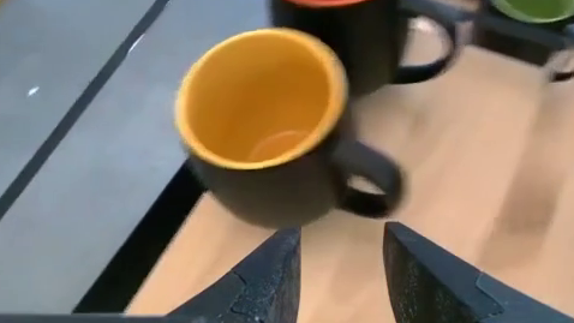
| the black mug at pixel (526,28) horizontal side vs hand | Right |
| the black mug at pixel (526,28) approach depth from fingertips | 0.309 m |
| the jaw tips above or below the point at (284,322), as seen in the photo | Above |
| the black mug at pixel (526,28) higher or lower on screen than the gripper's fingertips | Higher |
